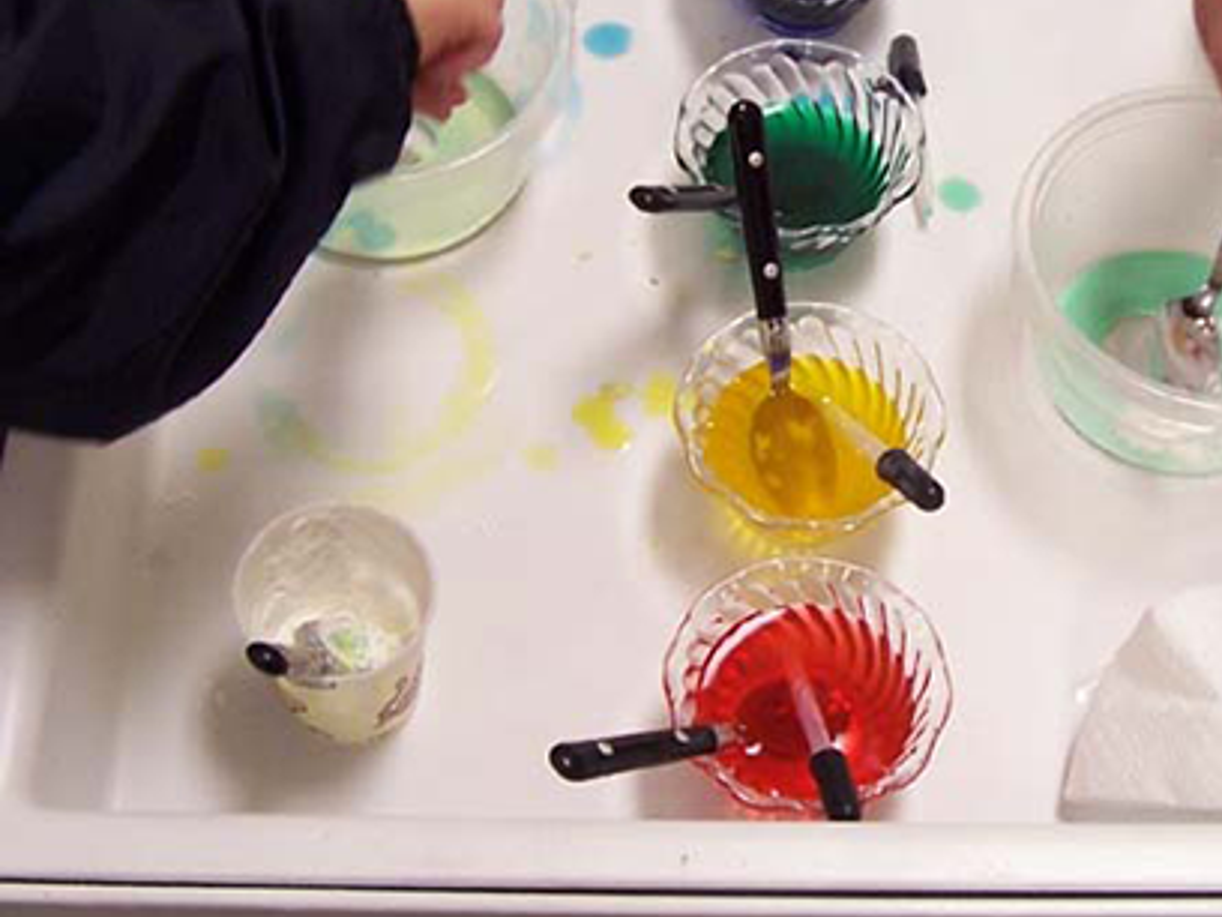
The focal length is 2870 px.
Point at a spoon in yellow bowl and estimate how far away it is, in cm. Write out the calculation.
Position in the image: (783, 409)
Edge pixels: (741, 100), (804, 510)
Size in pixels = sqrt((804 - 741)^2 + (510 - 100)^2) = 415 px
True size ≈ 16.0 cm
Distance from the camera = focal length * true size / size in pixels = 2870 * 16.0 / 415 = 110.7 cm
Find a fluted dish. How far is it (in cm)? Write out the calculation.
Position in the image: (855, 648)
Edge pixels: (678, 630), (950, 693)
Size in pixels = sqrt((950 - 678)^2 + (693 - 630)^2) = 279 px
True size ≈ 10.5 cm
Distance from the camera = focal length * true size / size in pixels = 2870 * 10.5 / 279 = 108.0 cm
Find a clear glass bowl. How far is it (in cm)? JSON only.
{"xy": [1187, 214], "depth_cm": 119.4}
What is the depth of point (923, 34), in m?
1.24
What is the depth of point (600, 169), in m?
1.19
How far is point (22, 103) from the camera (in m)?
0.93
